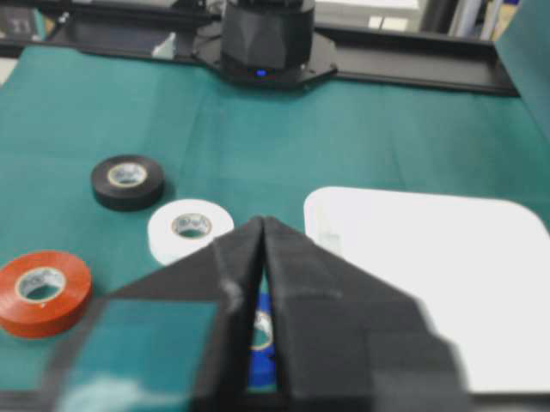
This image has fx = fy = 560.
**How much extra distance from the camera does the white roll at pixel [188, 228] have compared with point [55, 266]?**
7.3 cm

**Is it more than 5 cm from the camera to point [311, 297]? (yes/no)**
yes

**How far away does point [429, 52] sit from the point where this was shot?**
89.6 cm

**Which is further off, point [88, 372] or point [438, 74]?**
point [438, 74]

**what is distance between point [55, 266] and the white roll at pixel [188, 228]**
12.3 cm

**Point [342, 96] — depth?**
75.3 cm

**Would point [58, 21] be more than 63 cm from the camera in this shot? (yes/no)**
yes

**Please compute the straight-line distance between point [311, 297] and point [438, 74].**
81.5 cm

